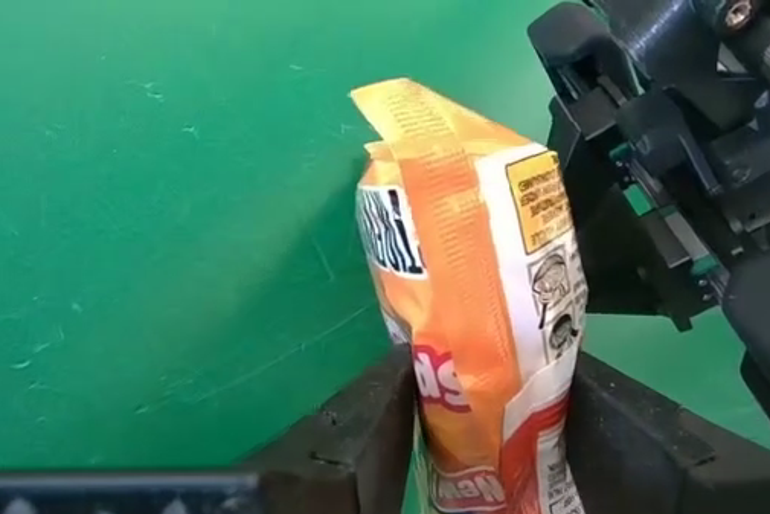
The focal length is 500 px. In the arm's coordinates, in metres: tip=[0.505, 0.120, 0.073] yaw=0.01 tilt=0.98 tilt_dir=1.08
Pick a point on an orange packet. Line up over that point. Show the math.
Orange packet: at (467, 275)
Spot straight below the gripper: (486, 365)
Offset right in the picture ≈ -0.024 m
Offset up in the picture ≈ 0.006 m
Picture right, in the arm's axes = (cos(yaw), sin(yaw)) = (cos(0.01), sin(0.01)) = (1.000, 0.010)
Picture up, in the arm's axes = (-sin(yaw), cos(yaw)) = (-0.010, 1.000)
Move = offset right × picture right + offset up × picture up = -0.024 × (1.000, 0.010) + 0.006 × (-0.010, 1.000) = (-0.024, 0.006) m
Goal = tip + move = (0.505, 0.120) + (-0.024, 0.006) = (0.481, 0.126) m
Distance to move = √((-0.024)² + 0.006²) = 0.025 m
Lined up before the move (within 0.02 m)? 0.025 ≥ 0.02, so no
